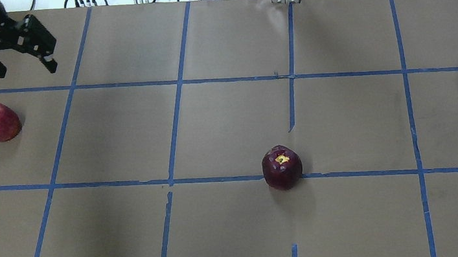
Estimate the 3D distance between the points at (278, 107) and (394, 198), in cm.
30.4
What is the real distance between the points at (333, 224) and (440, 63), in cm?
43.9
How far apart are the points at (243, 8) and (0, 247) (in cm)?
73.0
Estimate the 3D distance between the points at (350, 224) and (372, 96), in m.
0.288
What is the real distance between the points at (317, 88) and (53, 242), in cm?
60.7
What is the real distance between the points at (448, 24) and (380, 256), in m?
0.567
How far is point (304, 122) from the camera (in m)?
0.936
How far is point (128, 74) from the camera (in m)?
1.002
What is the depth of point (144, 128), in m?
0.950
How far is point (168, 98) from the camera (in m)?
0.981
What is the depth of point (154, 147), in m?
0.933
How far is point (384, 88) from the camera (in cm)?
95.5
